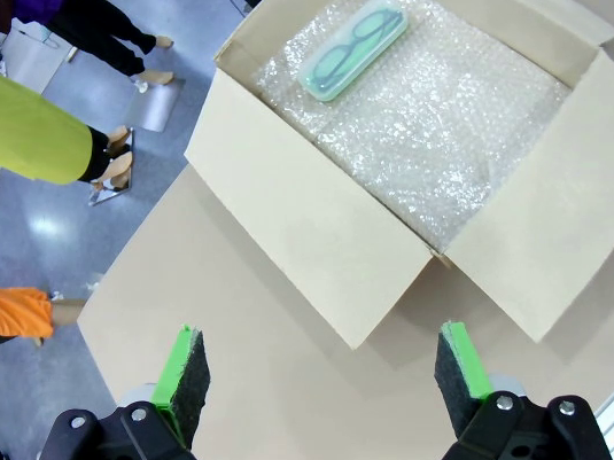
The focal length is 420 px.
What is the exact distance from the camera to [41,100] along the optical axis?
1570 millimetres

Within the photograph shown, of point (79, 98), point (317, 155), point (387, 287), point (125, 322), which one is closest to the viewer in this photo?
point (387, 287)

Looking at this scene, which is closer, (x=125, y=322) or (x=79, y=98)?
(x=125, y=322)

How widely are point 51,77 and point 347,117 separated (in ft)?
10.72

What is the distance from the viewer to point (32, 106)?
58.94 inches

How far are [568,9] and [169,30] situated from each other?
91.28 inches

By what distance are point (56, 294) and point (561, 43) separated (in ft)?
7.97

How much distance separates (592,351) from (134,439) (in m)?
0.42

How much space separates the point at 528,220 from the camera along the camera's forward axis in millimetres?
305

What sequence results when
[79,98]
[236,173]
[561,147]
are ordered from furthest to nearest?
[79,98], [236,173], [561,147]

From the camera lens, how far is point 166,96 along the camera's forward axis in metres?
2.00

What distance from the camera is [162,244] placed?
1.953 ft

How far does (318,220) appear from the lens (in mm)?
404

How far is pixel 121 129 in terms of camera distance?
80.81 inches

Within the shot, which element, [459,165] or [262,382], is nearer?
[459,165]

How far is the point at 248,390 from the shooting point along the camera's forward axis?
490 millimetres

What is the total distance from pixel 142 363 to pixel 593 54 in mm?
689

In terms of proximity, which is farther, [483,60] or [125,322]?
[125,322]

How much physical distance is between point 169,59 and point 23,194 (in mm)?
1526

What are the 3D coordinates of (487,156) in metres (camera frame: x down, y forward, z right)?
(-0.077, 0.409, 0.191)

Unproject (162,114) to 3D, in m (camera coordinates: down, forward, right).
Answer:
(-0.589, 1.978, -0.737)

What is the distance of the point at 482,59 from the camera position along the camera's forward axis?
42.9 cm

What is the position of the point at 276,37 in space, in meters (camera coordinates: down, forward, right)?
(-0.258, 0.516, -0.041)
